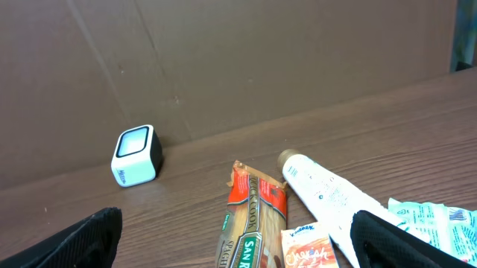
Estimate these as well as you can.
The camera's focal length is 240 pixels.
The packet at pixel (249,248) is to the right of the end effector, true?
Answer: Yes.
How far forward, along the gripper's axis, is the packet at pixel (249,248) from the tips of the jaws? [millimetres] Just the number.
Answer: 95
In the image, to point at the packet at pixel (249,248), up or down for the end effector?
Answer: down
